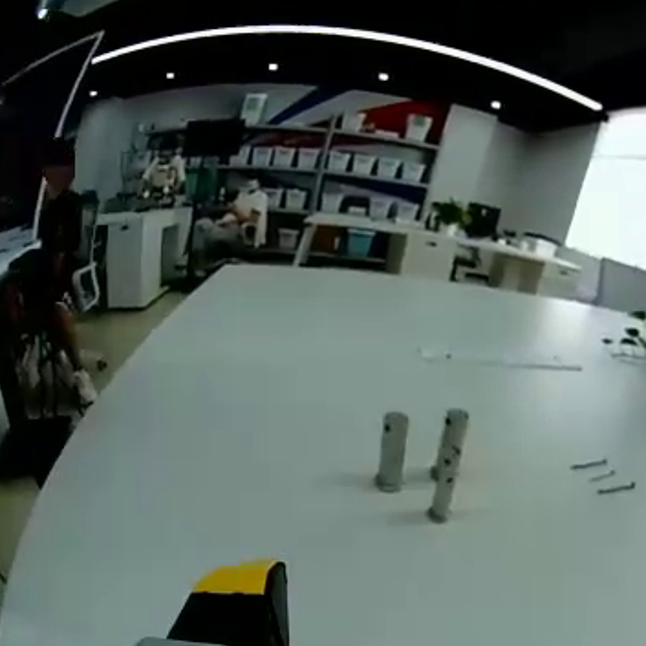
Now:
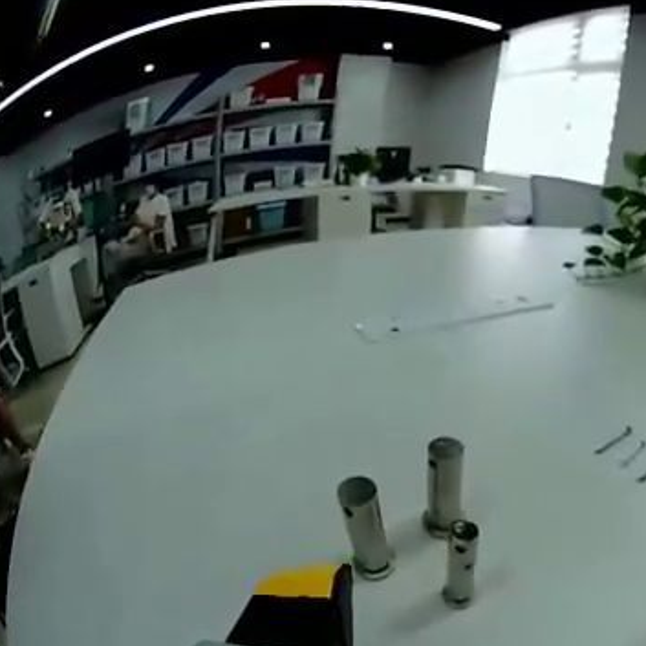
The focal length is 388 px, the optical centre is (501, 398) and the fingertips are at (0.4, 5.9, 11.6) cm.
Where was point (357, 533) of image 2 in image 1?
[387, 449]
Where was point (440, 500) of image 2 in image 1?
[445, 450]
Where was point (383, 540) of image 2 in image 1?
[400, 471]
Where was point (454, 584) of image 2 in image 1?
[437, 504]
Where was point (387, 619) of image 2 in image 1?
[386, 517]
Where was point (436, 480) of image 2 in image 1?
[447, 434]
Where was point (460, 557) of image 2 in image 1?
[446, 484]
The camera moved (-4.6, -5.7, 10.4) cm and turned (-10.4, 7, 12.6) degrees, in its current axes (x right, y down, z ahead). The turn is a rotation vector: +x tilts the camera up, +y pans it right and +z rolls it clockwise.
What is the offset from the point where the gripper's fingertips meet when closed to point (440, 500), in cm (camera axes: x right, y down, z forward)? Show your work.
Match in image 1: (445, 450)
Lens distortion: small
Without the rotation = (445, 450) rotated by (10.4, -7, -12.6) degrees = (402, 396)
Disparity in y = 396 - 500 = -104 px
Pixels from centre = 396 - 398 = -2 px
Depth = (focal length * move down - pixels from centre * move ahead) / disparity = (388 * (-5.7) - (-2) * 10.4) / (-104) = (-2211.6 - (-20.8)) / (-104) = -2190.8 / (-104) = 21.1 cm
Right of the camera ≈ -3.4 cm
Down from the camera ≈ 5.8 cm
Offset = (right, down, depth) - fingertips = (-3.4, 5.8, 21.1) - (0.4, 5.9, 11.6) = (-3.8, -0.1, 9.5) cm
Between the fingers? no
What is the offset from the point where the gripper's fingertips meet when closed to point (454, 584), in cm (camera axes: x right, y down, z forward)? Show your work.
Match in image 1: (437, 504)
Lens distortion: too large to triangulate
Estimated depth ≈ 17.7 cm
Right of the camera ≈ -2.3 cm
Down from the camera ≈ 9.3 cm
Offset = (right, down, depth) - fingertips = (-2.3, 9.3, 17.7) - (0.4, 5.9, 11.6) = (-2.7, 3.4, 6.1) cm
Between the fingers? no
